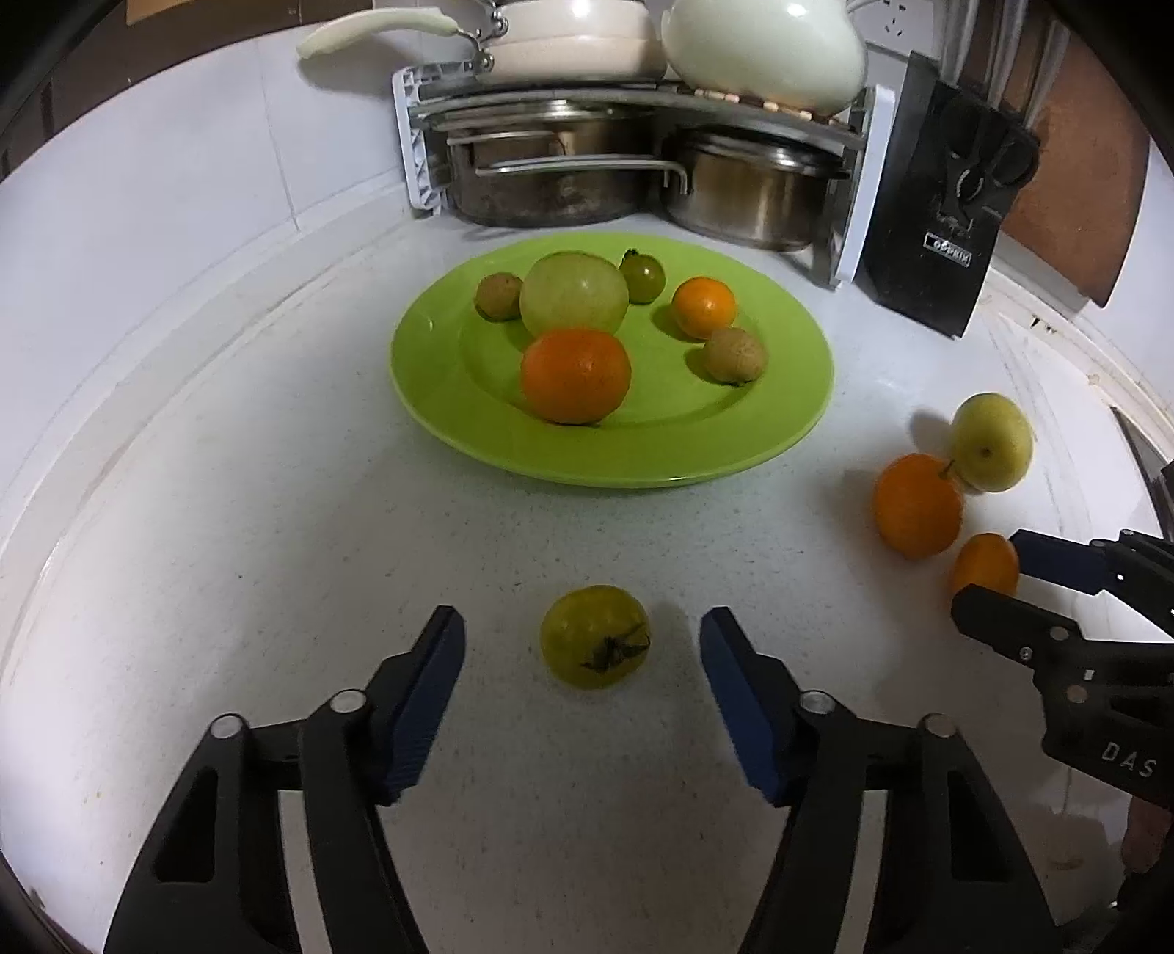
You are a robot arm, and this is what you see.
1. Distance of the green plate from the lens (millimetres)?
159
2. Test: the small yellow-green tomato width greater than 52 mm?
no
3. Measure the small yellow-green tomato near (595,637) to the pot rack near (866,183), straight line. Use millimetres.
308
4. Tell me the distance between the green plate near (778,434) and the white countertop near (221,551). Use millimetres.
238
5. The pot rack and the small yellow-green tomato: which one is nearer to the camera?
small yellow-green tomato
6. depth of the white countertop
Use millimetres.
151
